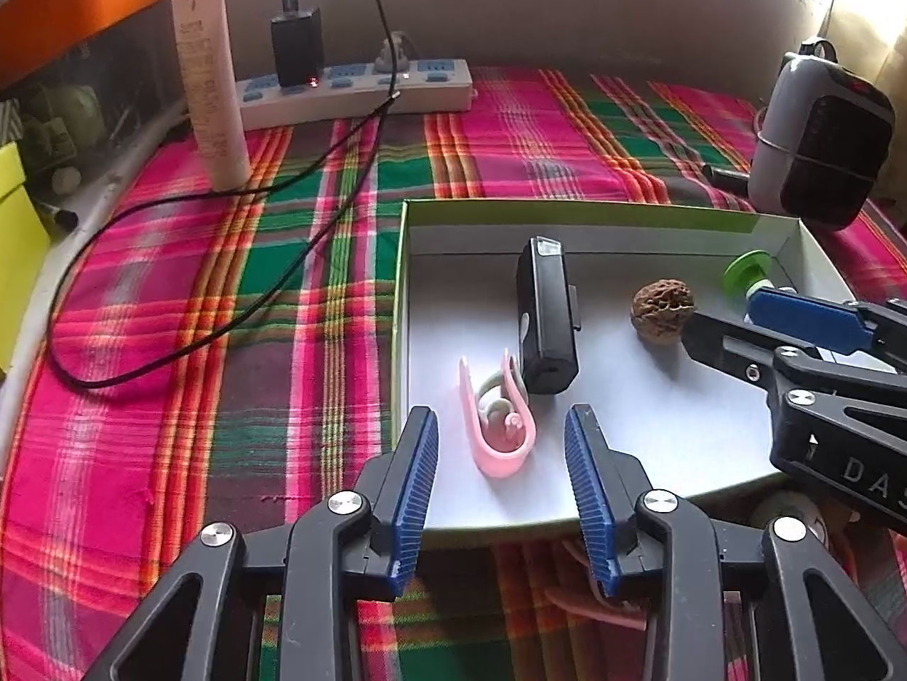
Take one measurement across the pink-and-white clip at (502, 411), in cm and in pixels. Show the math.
True size ≈ 2.3 cm
Opposite edges: (465, 422), (527, 405)
Size in pixels = √((527 - 465)² + (422 - 405)²) = 64 px
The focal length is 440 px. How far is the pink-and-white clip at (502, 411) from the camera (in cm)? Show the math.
Depth = focal length · true size / size in pixels = 440 · 2.3 / 64 = 15.8 cm
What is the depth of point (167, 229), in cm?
22.4
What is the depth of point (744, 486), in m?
0.121
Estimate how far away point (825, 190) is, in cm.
25.1
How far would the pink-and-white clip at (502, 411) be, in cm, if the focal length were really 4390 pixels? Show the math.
Depth = focal length · true size / size in pixels = 4390 · 2.3 / 64 = 157.8 cm
